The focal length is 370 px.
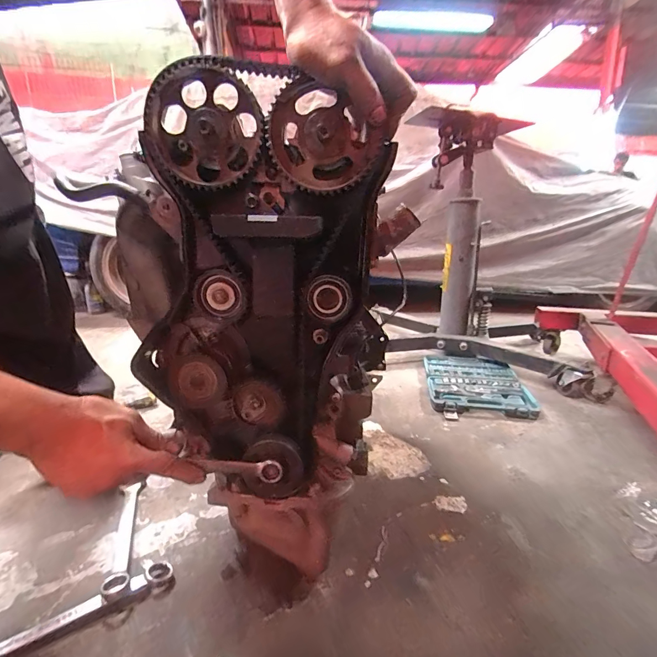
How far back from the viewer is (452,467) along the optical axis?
76.5cm

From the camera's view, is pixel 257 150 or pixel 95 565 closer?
pixel 257 150

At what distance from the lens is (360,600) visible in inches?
19.80

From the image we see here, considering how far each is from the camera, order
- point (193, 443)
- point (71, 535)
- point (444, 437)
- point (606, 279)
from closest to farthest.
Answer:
point (193, 443) < point (71, 535) < point (444, 437) < point (606, 279)

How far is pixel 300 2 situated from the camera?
1.037ft

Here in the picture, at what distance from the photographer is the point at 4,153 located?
1.507 ft

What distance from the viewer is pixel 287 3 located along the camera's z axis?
0.321 m

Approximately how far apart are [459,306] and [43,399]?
127.9 cm

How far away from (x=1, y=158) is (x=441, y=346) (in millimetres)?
1235

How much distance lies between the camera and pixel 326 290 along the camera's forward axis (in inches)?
15.91

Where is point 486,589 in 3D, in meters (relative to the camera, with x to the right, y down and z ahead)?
(0.219, 0.362, 0.518)

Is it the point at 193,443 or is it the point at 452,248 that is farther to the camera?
the point at 452,248

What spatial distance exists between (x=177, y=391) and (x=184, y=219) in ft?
0.685

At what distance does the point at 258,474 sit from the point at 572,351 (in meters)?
1.506

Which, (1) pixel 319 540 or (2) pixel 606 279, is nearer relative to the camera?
(1) pixel 319 540

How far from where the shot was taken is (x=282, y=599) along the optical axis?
500 millimetres

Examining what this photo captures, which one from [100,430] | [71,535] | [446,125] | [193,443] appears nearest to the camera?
[100,430]

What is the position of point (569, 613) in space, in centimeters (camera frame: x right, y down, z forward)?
(31.5, 37.1, 48.8)

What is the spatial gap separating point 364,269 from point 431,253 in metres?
1.522

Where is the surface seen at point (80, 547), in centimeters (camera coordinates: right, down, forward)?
(-38.0, 33.7, 57.6)

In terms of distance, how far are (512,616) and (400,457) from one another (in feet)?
1.132

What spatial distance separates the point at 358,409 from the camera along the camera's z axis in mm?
498

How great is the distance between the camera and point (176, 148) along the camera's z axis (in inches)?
15.46
